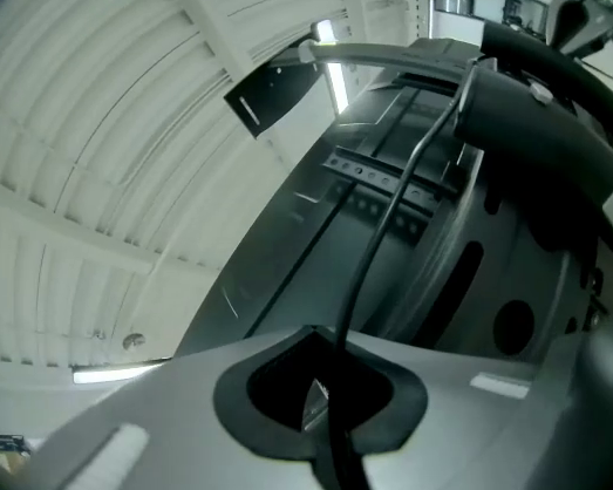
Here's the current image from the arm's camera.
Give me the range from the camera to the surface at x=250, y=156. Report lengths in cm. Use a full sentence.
The surface at x=250, y=156 lies at roughly 147.2 centimeters from the camera.

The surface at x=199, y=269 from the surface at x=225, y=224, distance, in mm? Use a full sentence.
In the real scene, the surface at x=199, y=269 and the surface at x=225, y=224 are separated by 513 millimeters, point to point.

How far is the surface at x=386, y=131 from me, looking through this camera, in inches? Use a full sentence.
The surface at x=386, y=131 appears at a camera distance of 8.0 inches.

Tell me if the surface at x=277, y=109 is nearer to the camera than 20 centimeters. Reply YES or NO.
NO

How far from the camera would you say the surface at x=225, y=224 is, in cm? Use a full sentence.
Seen from the camera, the surface at x=225, y=224 lies at a depth of 166.9 centimeters.

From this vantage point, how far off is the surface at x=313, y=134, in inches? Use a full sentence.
From the lens, the surface at x=313, y=134 is about 68.2 inches away.

